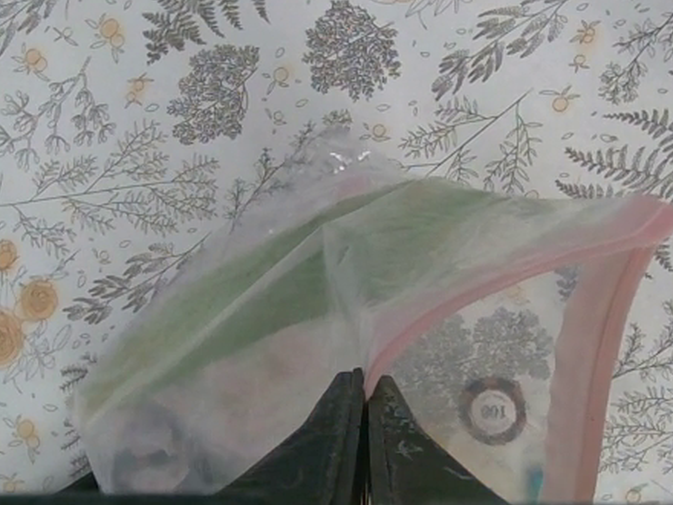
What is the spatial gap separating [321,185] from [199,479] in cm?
19.6

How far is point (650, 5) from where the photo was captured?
0.376 metres

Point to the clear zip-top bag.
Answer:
[381, 282]

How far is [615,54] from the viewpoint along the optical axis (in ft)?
1.243

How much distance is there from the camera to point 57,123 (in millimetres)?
454

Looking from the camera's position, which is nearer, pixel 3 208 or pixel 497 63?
pixel 497 63

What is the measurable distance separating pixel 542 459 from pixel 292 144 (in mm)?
244

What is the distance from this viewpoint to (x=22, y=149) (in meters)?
0.459

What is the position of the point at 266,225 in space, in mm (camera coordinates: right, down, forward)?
(-43, -16, 418)

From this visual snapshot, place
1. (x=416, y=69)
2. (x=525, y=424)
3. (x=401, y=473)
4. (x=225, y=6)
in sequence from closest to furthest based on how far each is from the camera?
(x=401, y=473)
(x=525, y=424)
(x=416, y=69)
(x=225, y=6)

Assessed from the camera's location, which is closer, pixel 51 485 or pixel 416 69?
pixel 416 69

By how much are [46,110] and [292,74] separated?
0.560 ft

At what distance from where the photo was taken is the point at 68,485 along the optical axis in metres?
0.439

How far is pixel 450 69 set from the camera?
39.9cm

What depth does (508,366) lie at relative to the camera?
38.2 centimetres

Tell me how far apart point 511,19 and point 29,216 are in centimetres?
33.5

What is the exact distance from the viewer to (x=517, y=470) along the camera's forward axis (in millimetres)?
377

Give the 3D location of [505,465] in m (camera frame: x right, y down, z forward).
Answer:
(0.101, 0.127, 0.378)
